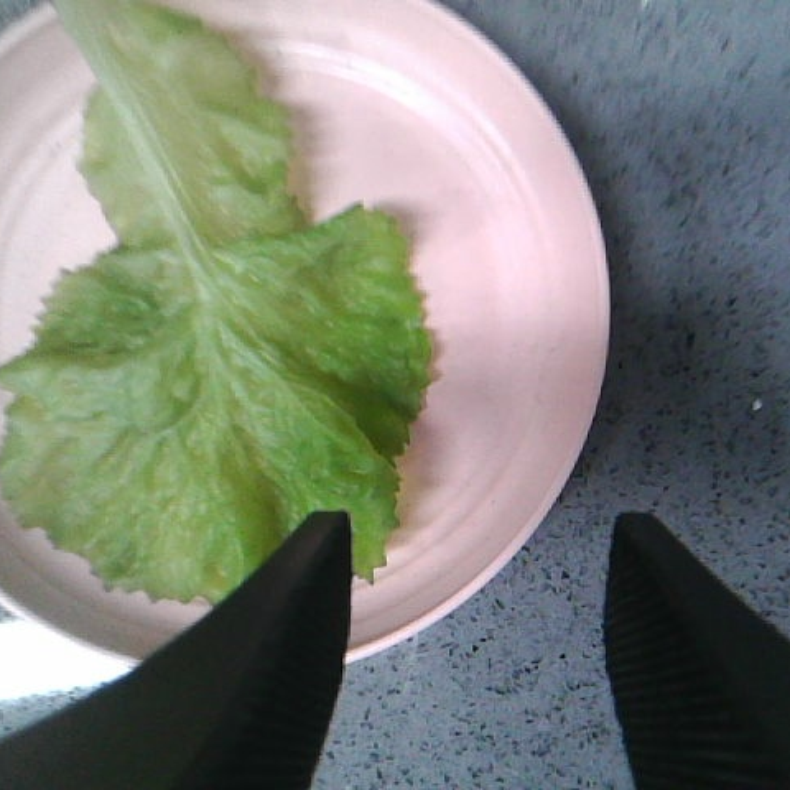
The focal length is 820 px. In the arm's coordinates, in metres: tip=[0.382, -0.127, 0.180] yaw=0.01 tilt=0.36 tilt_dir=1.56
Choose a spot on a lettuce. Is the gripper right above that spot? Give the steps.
Lettuce: at (219, 379)
Where the gripper would land: (471, 466)
Gap right in the image ≈ -0.070 m
Gap up in the image ≈ 0.025 m
Image right, in the arm's axes = (cos(yaw), sin(yaw)) = (cos(0.01), sin(0.01)) = (1.000, 0.010)
Image up, in the arm's axes = (-sin(yaw), cos(yaw)) = (-0.010, 1.000)
Move = gap right · image right + gap up · image up = -0.070 · (1.000, 0.010) + 0.025 · (-0.010, 1.000) = (-0.070, 0.024) m
New position = tip + move = (0.382, -0.127) + (-0.070, 0.024) = (0.312, -0.103) m
Length of the move = √((-0.070)² + 0.024²) = 0.074 m
Lined up (within 0.02 m)? 0.074 ≥ 0.02, so no
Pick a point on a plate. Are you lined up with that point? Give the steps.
Plate: at (422, 127)
Where the gripper would land: (471, 466)
Gap right in the image ≈ -0.017 m
Gap up in the image ≈ 0.100 m
Image right, in the arm's axes = (cos(yaw), sin(yaw)) = (cos(0.01), sin(0.01)) = (1.000, 0.010)
Image up, in the arm's axes = (-sin(yaw), cos(yaw)) = (-0.010, 1.000)
Move = gap right · image right + gap up · image up = -0.017 · (1.000, 0.010) + 0.100 · (-0.010, 1.000) = (-0.018, 0.100) m
New position = tip + move = (0.382, -0.127) + (-0.018, 0.100) = (0.364, -0.027) m
Length of the move = √((-0.018)² + 0.100²) = 0.102 m
Lined up (within 0.02 m)? 0.102 ≥ 0.02, so no
